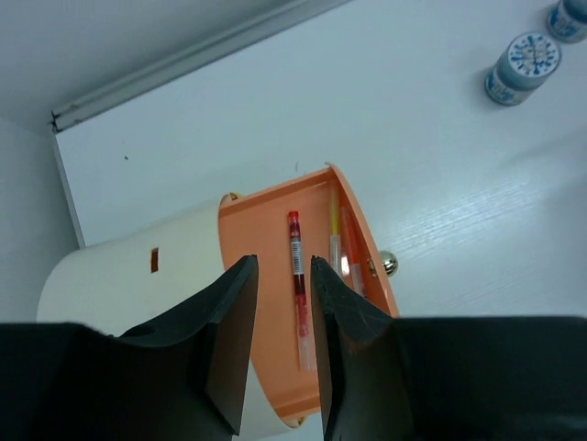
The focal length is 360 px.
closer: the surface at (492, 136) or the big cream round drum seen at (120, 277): The big cream round drum seen at (120, 277).
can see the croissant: False.
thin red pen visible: True.
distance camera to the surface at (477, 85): 509mm.
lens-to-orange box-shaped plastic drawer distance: 331mm.
